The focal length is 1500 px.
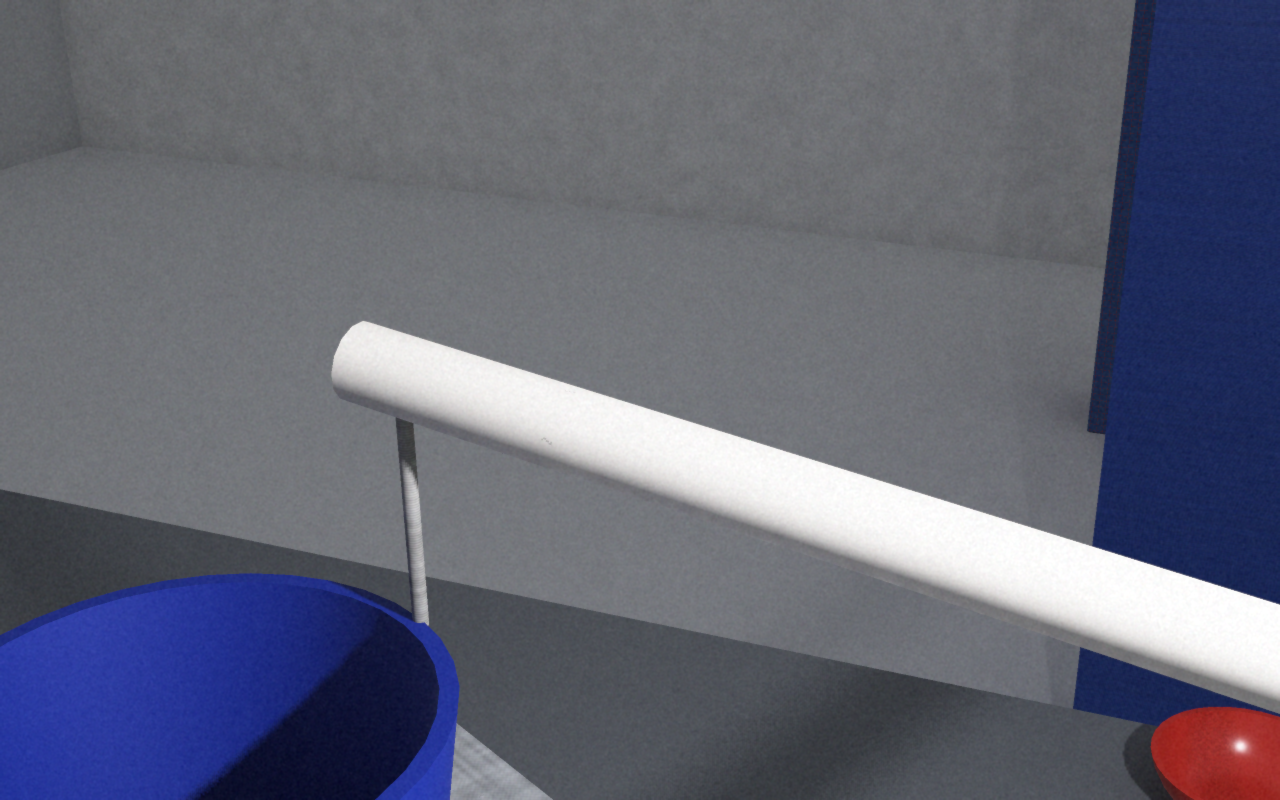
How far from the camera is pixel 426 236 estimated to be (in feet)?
12.669

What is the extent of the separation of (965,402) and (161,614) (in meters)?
2.657

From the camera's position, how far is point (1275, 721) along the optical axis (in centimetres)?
68.4

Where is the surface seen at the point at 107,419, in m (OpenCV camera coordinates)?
(-0.993, 0.036, 2.797)

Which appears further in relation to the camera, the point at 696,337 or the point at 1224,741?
the point at 696,337

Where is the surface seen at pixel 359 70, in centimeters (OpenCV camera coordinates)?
(-79.9, -93.8, 427.0)

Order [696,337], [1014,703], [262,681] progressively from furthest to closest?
1. [696,337]
2. [1014,703]
3. [262,681]

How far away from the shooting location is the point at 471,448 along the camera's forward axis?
2657 mm

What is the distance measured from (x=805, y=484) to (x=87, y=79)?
4974mm

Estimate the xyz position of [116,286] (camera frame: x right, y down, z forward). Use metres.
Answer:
(-1.229, -0.266, 3.520)

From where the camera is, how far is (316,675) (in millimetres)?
256

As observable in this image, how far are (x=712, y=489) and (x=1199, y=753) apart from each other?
1.858 feet

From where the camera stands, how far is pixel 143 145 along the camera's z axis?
4730 mm

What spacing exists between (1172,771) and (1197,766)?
0.060 ft

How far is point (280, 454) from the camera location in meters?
2.644

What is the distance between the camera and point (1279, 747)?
682 mm

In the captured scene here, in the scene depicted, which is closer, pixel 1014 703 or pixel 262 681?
pixel 262 681

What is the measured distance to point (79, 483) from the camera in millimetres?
2547

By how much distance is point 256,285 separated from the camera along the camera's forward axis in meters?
3.513

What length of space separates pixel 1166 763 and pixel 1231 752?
0.039m

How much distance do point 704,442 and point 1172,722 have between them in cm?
55.2

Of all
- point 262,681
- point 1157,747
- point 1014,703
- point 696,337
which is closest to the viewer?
point 262,681

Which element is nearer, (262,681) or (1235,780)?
(262,681)
